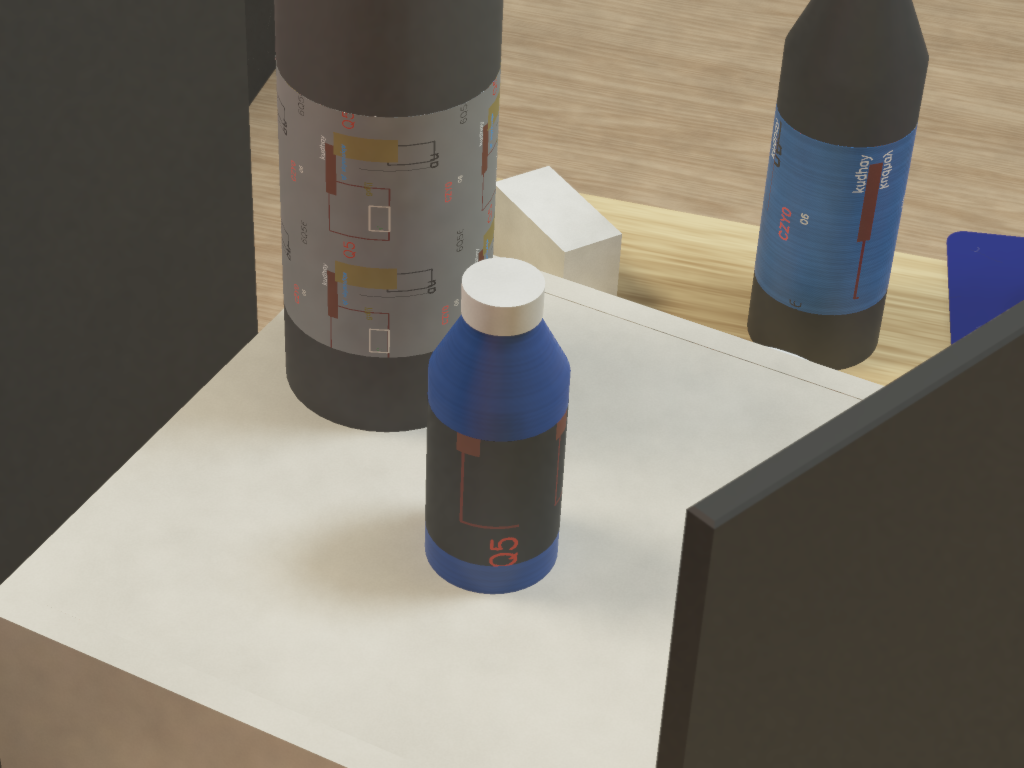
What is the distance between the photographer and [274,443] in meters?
0.923

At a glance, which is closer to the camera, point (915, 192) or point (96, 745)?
point (96, 745)

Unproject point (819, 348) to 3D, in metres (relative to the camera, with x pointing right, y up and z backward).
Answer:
(0.172, 0.020, -1.244)

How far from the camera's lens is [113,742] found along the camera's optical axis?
0.850 meters

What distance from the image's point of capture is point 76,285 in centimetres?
120.5

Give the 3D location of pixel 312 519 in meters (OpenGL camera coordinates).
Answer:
(-0.080, -0.054, -0.888)

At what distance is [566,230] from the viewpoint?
4.137 ft

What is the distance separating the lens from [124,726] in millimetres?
840

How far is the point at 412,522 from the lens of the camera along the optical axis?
889 mm

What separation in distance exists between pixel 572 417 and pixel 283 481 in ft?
0.419

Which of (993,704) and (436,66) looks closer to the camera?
(993,704)

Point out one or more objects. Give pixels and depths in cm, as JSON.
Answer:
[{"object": "block", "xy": [556, 230], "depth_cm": 126.1}]

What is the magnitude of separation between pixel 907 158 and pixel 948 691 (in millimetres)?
639

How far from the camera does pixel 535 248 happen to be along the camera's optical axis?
4.181 feet

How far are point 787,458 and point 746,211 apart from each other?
2.371 m

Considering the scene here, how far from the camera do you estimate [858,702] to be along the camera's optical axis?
549 millimetres

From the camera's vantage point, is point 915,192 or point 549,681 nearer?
point 549,681

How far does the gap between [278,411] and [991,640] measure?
42.0 centimetres
